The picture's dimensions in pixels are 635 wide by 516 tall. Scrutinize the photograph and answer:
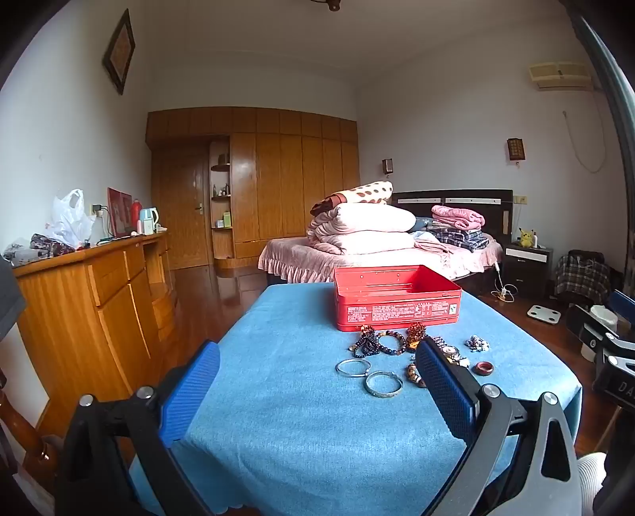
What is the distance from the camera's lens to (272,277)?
8.407ft

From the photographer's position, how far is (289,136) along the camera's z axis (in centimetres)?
351.5

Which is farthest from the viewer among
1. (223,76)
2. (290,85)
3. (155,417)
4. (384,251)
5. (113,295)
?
(290,85)

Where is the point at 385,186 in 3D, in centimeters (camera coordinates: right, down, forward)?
(47.4, -58.8, 158.8)

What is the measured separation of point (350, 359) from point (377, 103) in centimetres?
442.4

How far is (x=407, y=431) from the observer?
0.20 m

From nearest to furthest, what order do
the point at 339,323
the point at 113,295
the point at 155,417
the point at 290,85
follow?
the point at 155,417 → the point at 339,323 → the point at 113,295 → the point at 290,85

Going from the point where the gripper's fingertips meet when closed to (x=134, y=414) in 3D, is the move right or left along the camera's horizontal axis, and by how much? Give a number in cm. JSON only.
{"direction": "left", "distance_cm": 5.6}

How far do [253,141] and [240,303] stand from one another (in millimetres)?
2551

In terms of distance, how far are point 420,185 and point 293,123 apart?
2256 mm

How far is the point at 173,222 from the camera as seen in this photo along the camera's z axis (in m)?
3.45

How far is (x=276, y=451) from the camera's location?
0.622 feet

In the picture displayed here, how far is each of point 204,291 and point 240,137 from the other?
2345 millimetres

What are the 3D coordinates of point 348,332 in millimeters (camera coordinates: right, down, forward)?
(56, 112, 432)

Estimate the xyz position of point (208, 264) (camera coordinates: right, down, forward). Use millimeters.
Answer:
(-1826, -109, 3798)

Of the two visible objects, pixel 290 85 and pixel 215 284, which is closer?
pixel 215 284

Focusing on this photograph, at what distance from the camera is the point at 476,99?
1921 mm

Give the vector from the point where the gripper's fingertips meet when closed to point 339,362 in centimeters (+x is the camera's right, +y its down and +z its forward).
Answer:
(3.3, 9.8, 20.5)

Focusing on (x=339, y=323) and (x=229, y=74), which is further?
(x=229, y=74)

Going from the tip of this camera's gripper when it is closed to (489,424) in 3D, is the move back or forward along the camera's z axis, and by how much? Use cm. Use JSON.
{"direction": "back", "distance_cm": 8.6}

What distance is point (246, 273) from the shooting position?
3.47 m

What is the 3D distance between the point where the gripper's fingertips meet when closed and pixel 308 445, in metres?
0.15

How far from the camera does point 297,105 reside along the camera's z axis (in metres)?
3.45

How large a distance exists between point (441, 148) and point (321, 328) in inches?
126.03

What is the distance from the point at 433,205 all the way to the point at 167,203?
401.9 centimetres

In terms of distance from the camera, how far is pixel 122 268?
801 mm

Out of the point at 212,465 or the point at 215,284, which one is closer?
the point at 212,465
